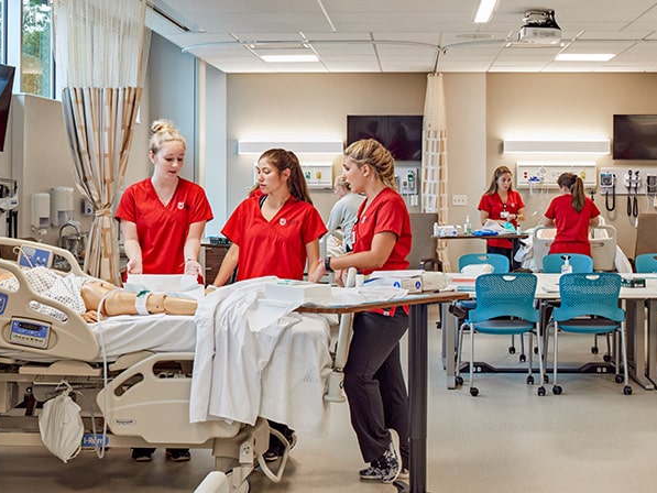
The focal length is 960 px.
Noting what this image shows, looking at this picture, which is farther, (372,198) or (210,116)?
(210,116)

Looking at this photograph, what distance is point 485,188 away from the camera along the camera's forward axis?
38.8ft

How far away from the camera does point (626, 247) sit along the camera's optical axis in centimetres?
1199

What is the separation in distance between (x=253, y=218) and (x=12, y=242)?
119cm

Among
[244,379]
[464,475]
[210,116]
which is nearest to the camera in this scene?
[244,379]

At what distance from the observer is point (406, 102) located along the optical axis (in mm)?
12038

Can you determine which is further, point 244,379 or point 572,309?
point 572,309

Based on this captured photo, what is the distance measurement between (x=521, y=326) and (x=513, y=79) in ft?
20.6

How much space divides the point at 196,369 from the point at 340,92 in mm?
8665

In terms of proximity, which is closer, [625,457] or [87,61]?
[625,457]

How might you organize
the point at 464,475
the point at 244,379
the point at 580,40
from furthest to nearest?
the point at 580,40 > the point at 464,475 > the point at 244,379

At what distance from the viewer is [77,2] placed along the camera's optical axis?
631cm

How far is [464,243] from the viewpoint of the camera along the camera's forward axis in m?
12.1

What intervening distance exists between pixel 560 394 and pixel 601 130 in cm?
639

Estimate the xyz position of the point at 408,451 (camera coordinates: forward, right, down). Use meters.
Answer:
(4.25, 0.36, 0.91)

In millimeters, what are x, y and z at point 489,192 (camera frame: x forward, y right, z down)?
(10126, 1694, -574)

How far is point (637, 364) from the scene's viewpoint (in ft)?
21.8

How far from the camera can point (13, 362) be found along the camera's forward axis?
3.97 meters

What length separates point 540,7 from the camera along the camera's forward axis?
7.56 m

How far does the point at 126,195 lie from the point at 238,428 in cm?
152

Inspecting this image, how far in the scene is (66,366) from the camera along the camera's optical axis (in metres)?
3.94

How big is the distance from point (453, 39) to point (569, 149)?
3.16 metres

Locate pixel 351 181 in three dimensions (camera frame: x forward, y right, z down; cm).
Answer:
(431, 10, -29)
